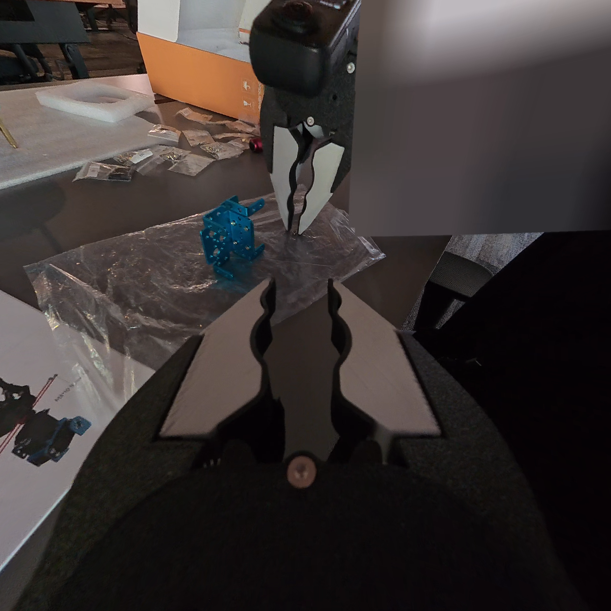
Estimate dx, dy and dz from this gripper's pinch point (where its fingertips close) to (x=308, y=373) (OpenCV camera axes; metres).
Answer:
(0.002, 0.067, 0.045)

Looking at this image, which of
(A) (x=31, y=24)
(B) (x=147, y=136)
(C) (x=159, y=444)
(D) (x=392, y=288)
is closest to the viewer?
(C) (x=159, y=444)

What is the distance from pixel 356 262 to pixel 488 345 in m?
0.150

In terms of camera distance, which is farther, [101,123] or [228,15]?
[228,15]

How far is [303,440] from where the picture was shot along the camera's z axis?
0.554 ft

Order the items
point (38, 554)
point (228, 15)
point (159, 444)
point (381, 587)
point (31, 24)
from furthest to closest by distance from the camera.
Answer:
point (31, 24) > point (228, 15) > point (38, 554) > point (159, 444) > point (381, 587)

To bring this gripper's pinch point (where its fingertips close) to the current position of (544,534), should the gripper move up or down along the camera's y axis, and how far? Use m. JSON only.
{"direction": "down", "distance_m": 0.056}

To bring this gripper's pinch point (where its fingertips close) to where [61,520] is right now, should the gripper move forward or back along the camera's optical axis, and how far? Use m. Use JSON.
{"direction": "back", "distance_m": 0.104}

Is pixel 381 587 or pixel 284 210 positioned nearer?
pixel 381 587

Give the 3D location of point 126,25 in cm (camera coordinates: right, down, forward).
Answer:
(-284.0, -443.6, 406.7)

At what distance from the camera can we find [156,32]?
1.451ft

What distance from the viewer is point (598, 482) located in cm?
13.1

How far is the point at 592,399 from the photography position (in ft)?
0.486

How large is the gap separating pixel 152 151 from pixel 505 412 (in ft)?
1.655

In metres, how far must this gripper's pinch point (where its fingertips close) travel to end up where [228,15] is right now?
0.823

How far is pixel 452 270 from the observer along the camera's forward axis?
426mm

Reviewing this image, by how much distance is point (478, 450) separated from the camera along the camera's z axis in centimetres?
5.9

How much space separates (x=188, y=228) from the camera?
280mm

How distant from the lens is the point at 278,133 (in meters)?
0.230

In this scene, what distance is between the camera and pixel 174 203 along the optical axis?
304 mm

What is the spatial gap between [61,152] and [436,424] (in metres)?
0.491

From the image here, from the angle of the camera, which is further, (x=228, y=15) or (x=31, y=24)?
(x=31, y=24)

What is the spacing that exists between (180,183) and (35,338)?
236mm

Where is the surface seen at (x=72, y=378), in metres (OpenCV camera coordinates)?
(-0.155, 0.049, 0.171)

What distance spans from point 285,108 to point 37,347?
0.855 ft

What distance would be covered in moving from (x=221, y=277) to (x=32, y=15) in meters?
1.300

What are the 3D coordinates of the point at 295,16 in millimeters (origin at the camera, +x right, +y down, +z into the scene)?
(-4, -131, 116)
